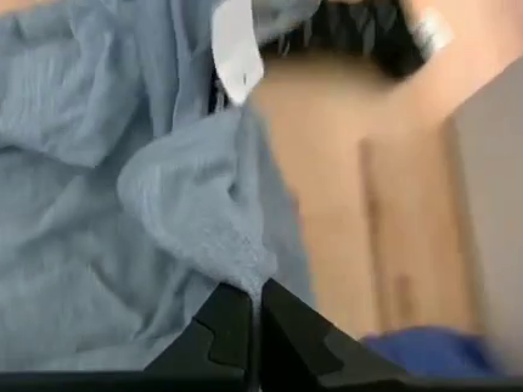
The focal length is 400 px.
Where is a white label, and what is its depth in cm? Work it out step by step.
Pixel: (237, 55)
Opposite edges: (213, 56), (258, 47)
Size in pixels = √((258 - 213)² + (56 - 47)²) = 46 px
Actual size ≈ 1.7 cm
Distance from the camera = focal length × actual size / size in pixels = 400 × 1.7 / 46 = 14.8 cm
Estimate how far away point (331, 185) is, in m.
0.28
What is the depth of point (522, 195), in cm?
22.6
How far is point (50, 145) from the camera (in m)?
0.21
